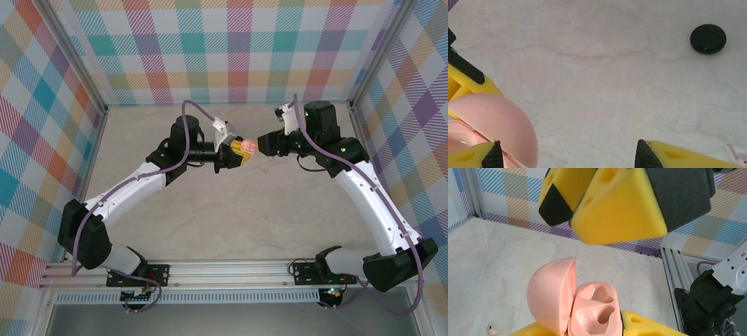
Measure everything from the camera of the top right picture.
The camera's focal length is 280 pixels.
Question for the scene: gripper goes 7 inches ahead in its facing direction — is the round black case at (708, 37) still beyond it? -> Yes.
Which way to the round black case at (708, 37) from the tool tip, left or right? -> Right.
